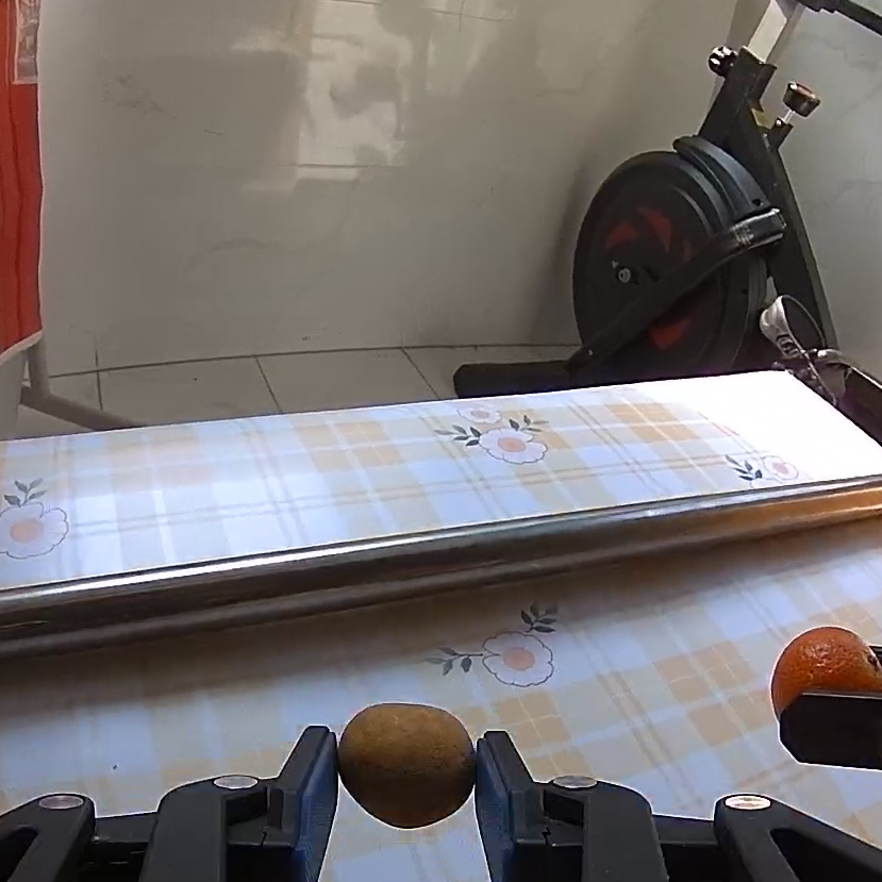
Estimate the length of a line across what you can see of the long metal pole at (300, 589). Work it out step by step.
True size ~ 2.6 cm
Opposite edges: (295, 550), (304, 616)
Size in pixels = sqrt((304 - 295)**2 + (616 - 550)**2) = 67 px
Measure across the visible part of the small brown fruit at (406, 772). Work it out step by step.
True size ~ 2.3 cm
Opposite edges: (406, 703), (406, 827)
Size in pixels = 827 - 703 = 124 px
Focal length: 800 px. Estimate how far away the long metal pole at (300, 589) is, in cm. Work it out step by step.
Distance = focal length * true size / size in pixels = 800 * 2.6 / 67 = 31.0 cm
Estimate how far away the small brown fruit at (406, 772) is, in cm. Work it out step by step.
Distance = focal length * true size / size in pixels = 800 * 2.3 / 124 = 14.8 cm
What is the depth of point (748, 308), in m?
1.06
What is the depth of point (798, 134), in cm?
114.6
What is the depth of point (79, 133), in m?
1.03
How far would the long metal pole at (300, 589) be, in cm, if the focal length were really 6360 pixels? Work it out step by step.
Distance = focal length * true size / size in pixels = 6360 * 2.6 / 67 = 246.8 cm
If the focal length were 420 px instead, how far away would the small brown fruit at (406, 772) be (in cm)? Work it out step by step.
Distance = focal length * true size / size in pixels = 420 * 2.3 / 124 = 7.8 cm
